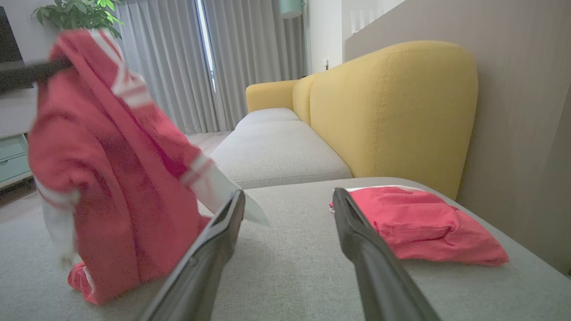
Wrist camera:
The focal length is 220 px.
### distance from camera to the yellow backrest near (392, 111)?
The depth is 57.4 centimetres.

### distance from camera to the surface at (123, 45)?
The depth is 319.0 centimetres.

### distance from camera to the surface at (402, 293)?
The depth is 5.9 centimetres.

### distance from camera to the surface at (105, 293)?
The depth is 22.8 centimetres.

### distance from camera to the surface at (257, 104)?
The depth is 282.4 centimetres.

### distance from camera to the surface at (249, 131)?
The depth is 127.1 centimetres.

